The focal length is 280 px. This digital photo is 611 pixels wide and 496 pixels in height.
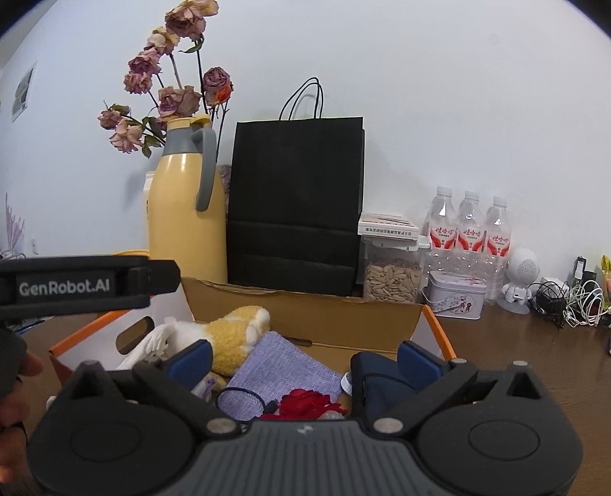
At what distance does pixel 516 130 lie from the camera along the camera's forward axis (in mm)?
431

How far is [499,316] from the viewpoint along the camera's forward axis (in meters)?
0.454

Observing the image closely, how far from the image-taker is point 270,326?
360 mm

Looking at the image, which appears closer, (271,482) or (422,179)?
(271,482)

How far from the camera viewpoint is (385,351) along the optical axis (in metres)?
0.339

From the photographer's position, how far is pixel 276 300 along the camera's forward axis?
13.67 inches

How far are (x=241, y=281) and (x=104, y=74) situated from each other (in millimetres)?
947

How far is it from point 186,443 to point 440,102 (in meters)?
0.651

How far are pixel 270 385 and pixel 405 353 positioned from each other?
171mm

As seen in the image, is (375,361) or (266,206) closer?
(375,361)

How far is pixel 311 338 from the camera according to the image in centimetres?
35.4

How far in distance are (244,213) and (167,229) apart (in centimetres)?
16.7

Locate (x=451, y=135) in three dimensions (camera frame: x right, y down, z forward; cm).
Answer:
(30.1, -29.0, 48.1)

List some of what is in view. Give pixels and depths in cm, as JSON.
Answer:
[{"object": "purple cloth", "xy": [278, 362], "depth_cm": 26.8}]

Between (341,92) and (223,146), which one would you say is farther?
(223,146)

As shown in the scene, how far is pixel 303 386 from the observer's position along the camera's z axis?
0.858 ft

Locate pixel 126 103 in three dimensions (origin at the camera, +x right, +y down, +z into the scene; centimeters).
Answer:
(-56.3, -54.1, 63.6)

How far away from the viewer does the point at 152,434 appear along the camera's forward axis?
47 millimetres
